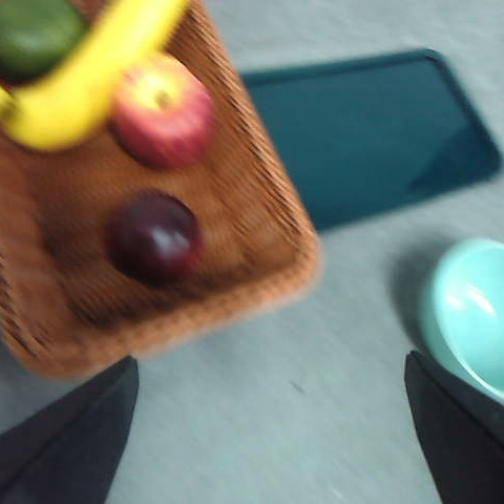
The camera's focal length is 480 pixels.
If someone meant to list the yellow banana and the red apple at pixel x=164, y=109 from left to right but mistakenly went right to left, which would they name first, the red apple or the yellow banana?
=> the red apple
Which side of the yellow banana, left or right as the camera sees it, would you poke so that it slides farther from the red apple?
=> right
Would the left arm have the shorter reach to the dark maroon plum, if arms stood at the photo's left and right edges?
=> yes
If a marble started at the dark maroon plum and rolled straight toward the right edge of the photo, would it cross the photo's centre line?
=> yes
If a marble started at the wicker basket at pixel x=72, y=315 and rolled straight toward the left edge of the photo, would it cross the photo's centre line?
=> no
